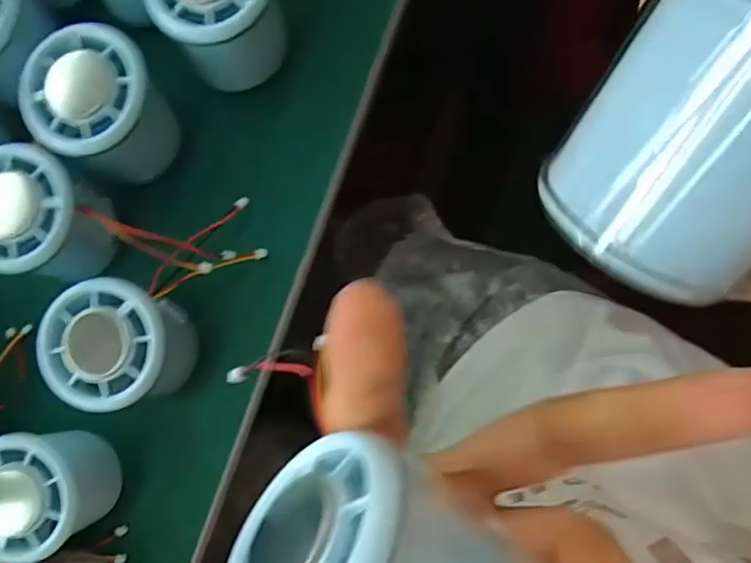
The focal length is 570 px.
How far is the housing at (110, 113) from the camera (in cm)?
27.9
